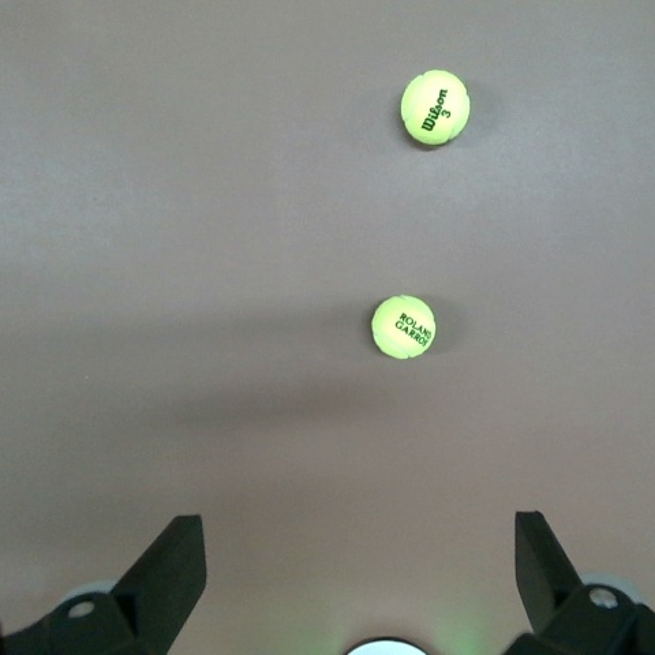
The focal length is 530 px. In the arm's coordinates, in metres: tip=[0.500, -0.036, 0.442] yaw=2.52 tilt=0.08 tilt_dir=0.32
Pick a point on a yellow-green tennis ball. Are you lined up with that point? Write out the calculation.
Yellow-green tennis ball: pixel (401, 324)
Spot straight below the gripper: (399, 317)
Offset right in the image ≈ 0.002 m
Offset up in the image ≈ -0.007 m
Image right, in the arm's axes = (cos(yaw), sin(yaw)) = (cos(2.52), sin(2.52)) = (-0.813, 0.582)
Image up, in the arm's axes = (-sin(yaw), cos(yaw)) = (-0.582, -0.813)
Move = offset right · image right + offset up · image up = 0.002 · (-0.813, 0.582) + (-0.007) · (-0.582, -0.813) = (0.002, 0.007) m
New position = tip + move = (0.500, -0.036) + (0.002, 0.007) = (0.502, -0.029) m
Length of the move = √(0.002² + 0.007²) = 0.007 m
Lined up (within 0.02 m)? 0.007 < 0.02, so yes
